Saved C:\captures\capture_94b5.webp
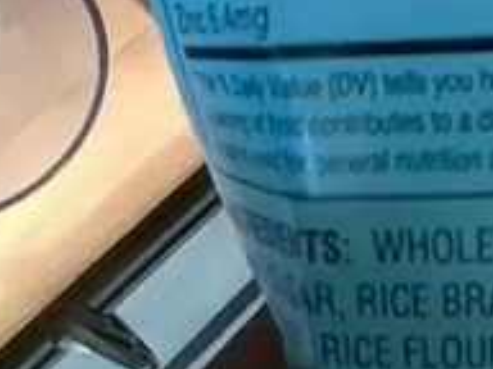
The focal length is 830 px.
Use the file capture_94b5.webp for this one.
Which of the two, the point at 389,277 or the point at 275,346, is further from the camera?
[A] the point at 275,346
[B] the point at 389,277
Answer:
A
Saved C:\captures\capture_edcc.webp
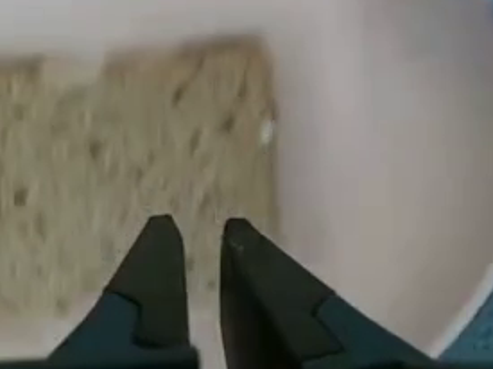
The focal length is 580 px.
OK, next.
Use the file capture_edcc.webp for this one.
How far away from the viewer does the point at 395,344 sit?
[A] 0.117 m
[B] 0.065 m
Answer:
B
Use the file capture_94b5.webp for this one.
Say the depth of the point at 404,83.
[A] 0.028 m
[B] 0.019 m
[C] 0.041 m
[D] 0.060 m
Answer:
D
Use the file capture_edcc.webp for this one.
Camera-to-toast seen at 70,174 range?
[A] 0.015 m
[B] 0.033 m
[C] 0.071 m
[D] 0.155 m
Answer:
D
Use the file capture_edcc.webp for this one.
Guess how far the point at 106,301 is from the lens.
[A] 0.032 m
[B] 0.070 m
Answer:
B
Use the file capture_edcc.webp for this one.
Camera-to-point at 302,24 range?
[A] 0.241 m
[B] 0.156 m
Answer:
B
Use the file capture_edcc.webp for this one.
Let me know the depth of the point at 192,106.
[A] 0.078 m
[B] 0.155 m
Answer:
B
